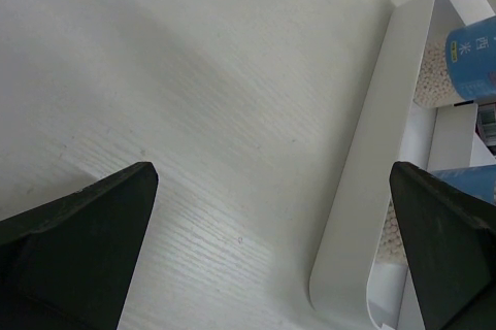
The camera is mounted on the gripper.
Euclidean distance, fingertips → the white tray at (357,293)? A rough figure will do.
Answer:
Roughly 96 millimeters.
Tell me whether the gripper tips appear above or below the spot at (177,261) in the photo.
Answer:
Above.
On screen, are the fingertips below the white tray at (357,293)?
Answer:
No.
